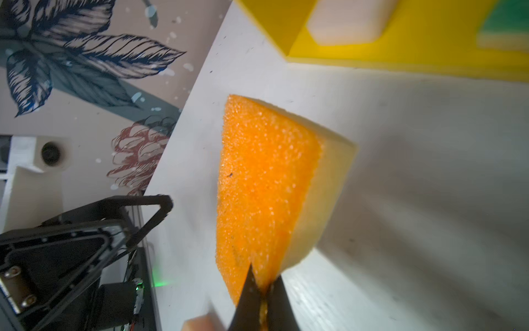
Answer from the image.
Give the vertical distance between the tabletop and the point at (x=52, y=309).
143 millimetres
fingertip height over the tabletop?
83 millimetres
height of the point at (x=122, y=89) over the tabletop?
126 millimetres
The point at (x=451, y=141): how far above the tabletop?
0 millimetres
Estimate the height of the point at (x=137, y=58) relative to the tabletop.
123 millimetres
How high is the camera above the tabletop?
162 millimetres
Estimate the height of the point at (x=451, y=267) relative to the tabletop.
0 millimetres
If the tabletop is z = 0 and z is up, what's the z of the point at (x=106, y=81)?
160 millimetres
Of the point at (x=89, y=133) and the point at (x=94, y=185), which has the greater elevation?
The point at (x=89, y=133)
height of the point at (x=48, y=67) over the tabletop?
250 millimetres
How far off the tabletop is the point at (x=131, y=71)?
125 millimetres
